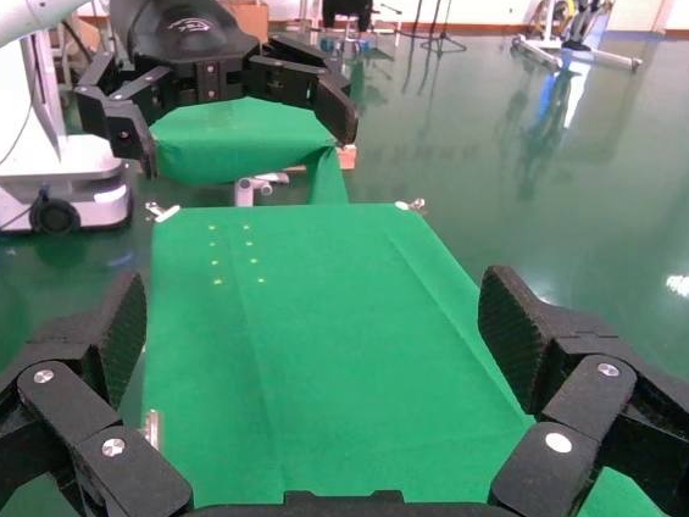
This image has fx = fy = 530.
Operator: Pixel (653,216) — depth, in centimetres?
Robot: approx. 264.6 cm
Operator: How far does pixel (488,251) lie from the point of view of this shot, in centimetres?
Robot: approx. 230.7 cm
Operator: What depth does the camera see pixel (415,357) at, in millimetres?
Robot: approx. 817 mm
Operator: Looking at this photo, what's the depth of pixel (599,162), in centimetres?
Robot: approx. 314.2 cm
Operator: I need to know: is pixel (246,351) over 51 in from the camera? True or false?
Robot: false
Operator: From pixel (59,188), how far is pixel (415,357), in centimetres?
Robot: approx. 183.2 cm
